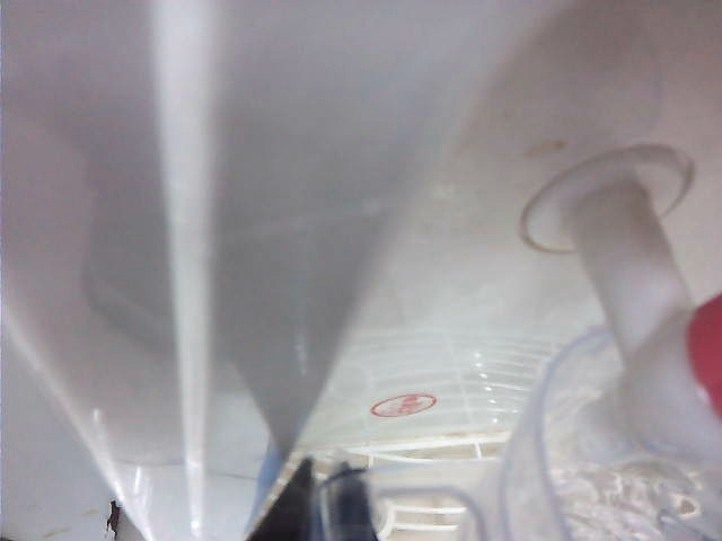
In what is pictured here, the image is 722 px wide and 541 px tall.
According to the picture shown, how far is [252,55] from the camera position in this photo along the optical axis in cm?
7.1

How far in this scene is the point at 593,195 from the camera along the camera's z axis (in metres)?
0.102

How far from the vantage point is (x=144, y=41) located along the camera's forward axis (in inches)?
2.70

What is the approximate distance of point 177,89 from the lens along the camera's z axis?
0.243 feet

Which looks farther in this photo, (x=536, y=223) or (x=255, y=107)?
(x=536, y=223)

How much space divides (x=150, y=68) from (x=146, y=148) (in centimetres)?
1.4

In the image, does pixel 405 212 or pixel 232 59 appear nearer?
pixel 232 59

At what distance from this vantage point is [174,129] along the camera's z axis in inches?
3.10

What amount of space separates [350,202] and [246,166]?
0.068ft

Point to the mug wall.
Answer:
(564,462)

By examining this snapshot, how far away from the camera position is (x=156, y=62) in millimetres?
71

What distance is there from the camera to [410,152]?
0.290 ft

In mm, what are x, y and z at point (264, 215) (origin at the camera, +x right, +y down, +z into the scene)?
(-20, -11, 96)

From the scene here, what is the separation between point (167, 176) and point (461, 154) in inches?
1.97

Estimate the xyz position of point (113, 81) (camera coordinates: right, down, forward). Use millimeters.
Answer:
(-36, -27, 72)

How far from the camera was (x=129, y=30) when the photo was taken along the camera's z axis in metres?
0.067

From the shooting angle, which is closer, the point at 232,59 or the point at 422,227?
the point at 232,59
